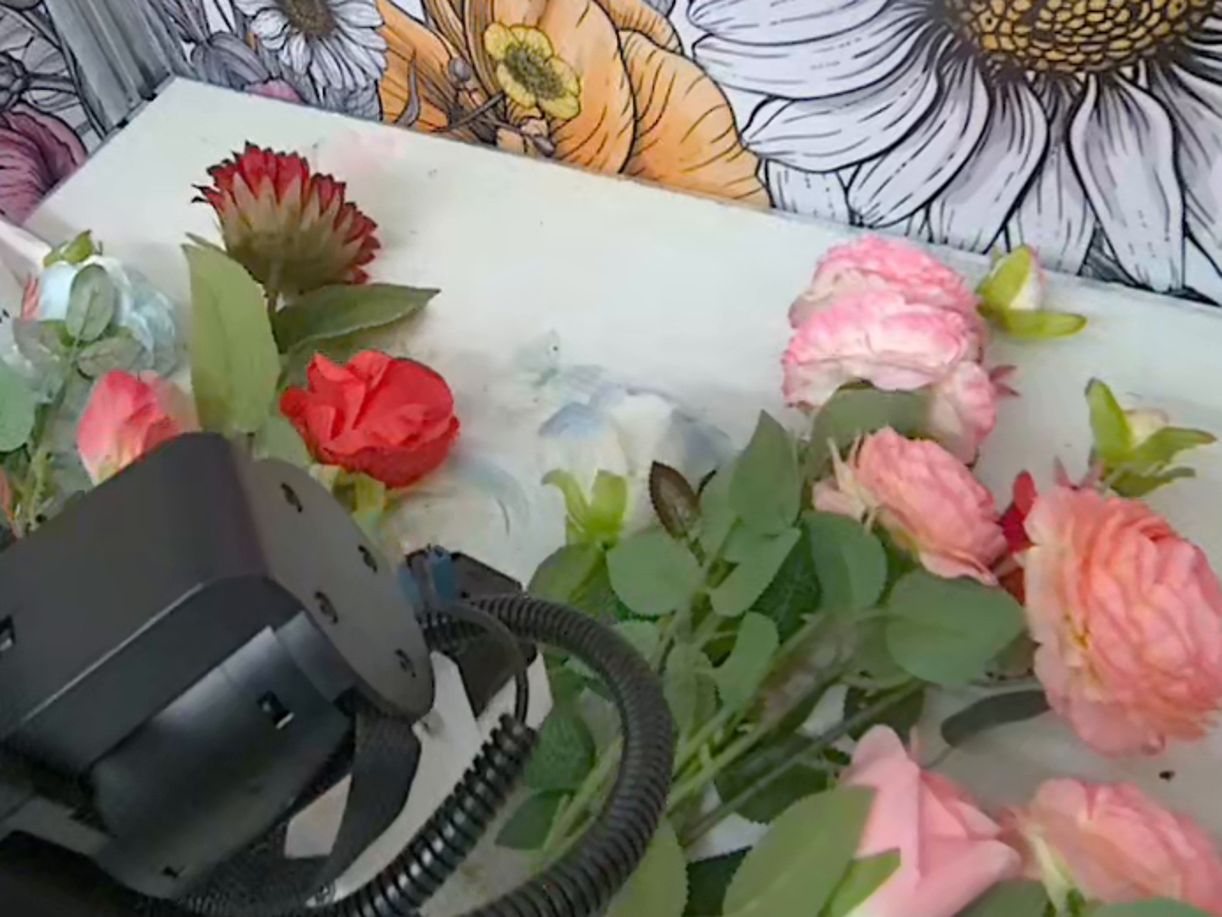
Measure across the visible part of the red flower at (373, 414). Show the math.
Real size ≈ 7.0 cm
Edge pixels: (300, 386), (452, 444)
Size in the image = √((452 − 300)² + (444 − 386)²) = 163 px
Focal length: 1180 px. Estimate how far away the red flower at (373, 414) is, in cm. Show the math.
Depth = focal length × real size ÷ size in the image = 1180 × 7.0 ÷ 163 = 50.7 cm
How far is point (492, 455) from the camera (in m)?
0.539
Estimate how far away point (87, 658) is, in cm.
19.9
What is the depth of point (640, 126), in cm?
64.2
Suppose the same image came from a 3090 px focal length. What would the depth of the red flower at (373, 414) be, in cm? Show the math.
Depth = focal length × real size ÷ size in the image = 3090 × 7.0 ÷ 163 = 132.7 cm
